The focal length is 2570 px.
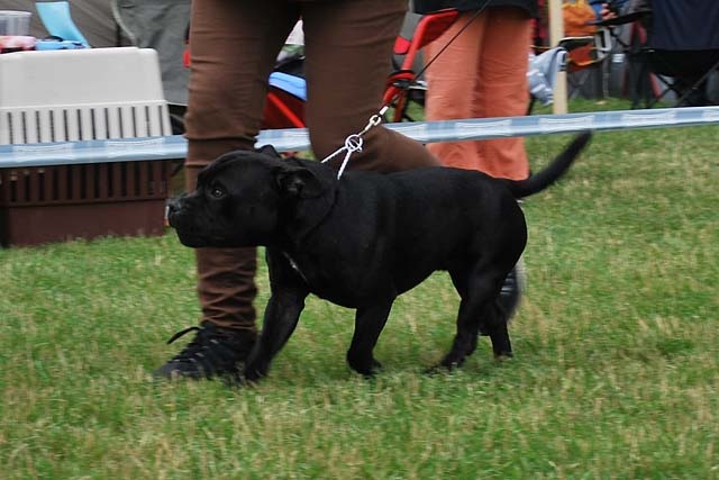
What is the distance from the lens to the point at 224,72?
6.82 m

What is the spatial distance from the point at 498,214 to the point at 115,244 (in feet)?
15.1

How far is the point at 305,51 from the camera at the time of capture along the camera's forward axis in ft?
22.9

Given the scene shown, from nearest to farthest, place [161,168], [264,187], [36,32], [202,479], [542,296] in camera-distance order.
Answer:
[202,479] < [264,187] < [542,296] < [161,168] < [36,32]

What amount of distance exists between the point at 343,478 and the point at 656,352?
243 centimetres

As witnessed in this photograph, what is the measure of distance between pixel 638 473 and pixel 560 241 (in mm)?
5703

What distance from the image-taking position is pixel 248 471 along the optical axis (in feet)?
17.6

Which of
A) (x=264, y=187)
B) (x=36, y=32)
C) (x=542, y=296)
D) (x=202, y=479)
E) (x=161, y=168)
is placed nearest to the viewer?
(x=202, y=479)

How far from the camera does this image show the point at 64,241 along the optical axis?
38.4 feet

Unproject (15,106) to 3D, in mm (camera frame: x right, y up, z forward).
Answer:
(-1551, 602, 11594)

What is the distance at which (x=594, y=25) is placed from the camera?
20.5m

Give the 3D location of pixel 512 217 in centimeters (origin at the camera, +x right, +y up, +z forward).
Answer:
(43, 6, 719)

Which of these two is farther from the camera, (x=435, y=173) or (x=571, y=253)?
(x=571, y=253)

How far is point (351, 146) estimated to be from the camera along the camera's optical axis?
271 inches

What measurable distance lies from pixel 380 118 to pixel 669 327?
146 centimetres

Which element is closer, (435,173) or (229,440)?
(229,440)

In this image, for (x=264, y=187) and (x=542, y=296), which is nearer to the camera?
(x=264, y=187)

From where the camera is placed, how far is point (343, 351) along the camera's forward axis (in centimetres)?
781

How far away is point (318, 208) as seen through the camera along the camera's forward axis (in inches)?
251

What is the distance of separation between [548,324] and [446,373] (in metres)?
1.33

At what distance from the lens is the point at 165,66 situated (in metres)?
16.4

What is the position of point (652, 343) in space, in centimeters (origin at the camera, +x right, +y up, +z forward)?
(88, -31, 773)

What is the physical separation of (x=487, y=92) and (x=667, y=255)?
9.38 feet
